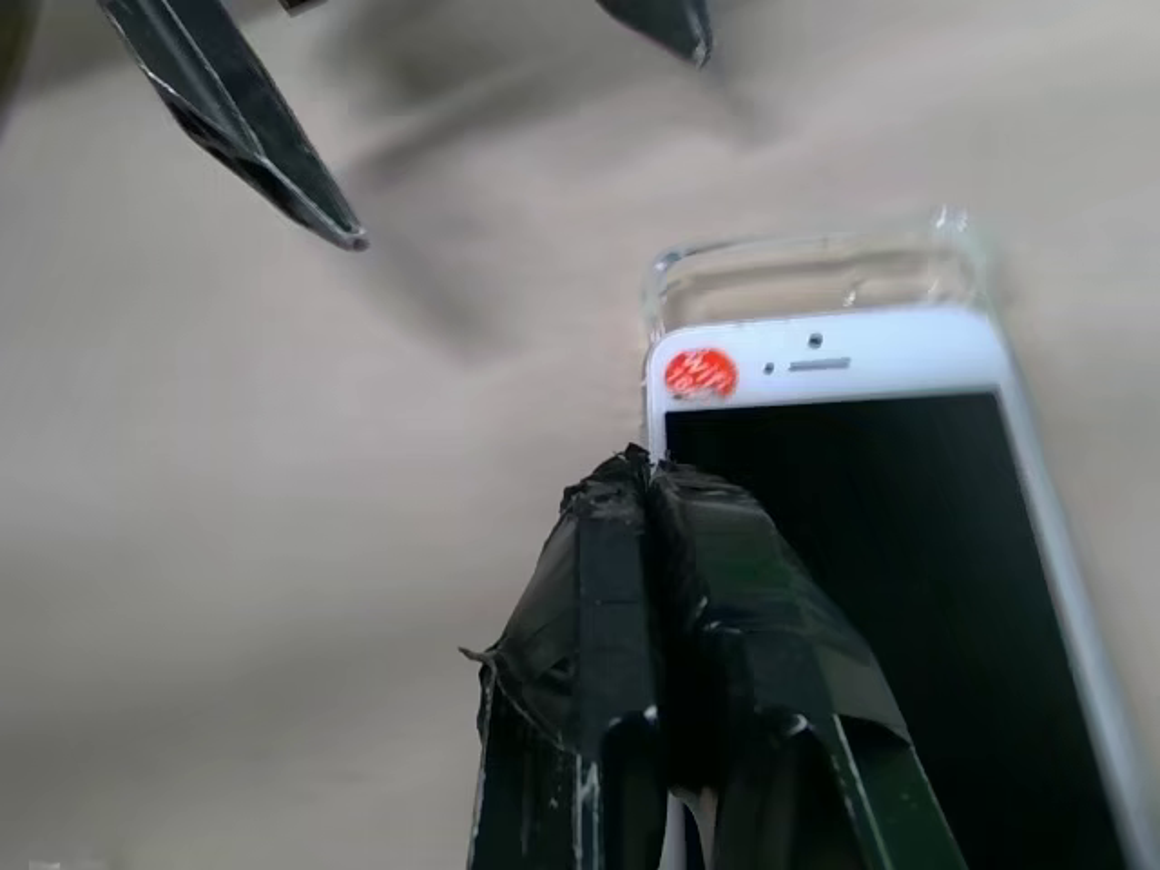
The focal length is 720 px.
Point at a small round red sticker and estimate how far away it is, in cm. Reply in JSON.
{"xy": [695, 372], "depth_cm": 12.9}
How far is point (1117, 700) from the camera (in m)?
0.099
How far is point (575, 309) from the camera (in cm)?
14.4
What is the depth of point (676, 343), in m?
0.131
